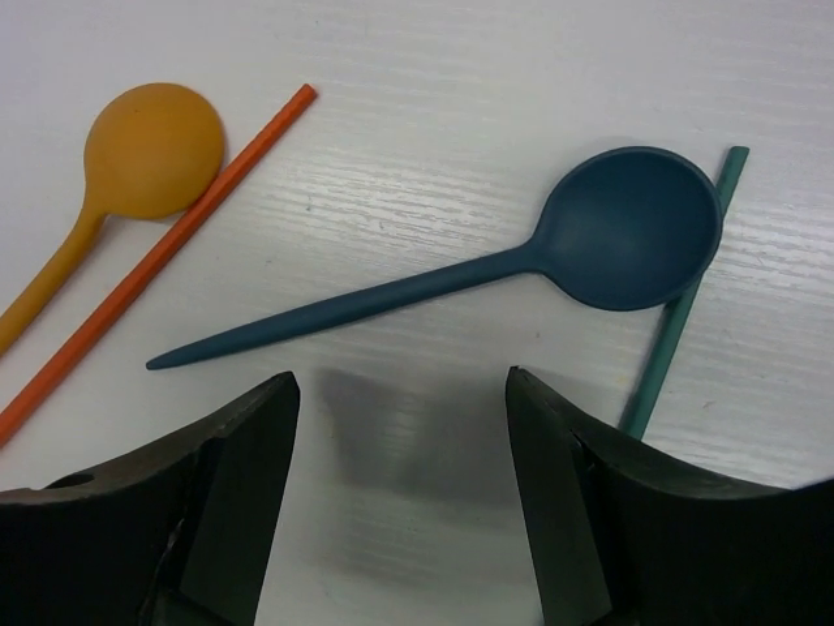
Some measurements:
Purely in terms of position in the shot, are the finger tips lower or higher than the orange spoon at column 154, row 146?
lower

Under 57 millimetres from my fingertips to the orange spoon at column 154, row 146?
no

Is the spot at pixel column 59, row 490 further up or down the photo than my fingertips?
down

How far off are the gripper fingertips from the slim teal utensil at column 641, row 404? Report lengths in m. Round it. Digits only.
0.07

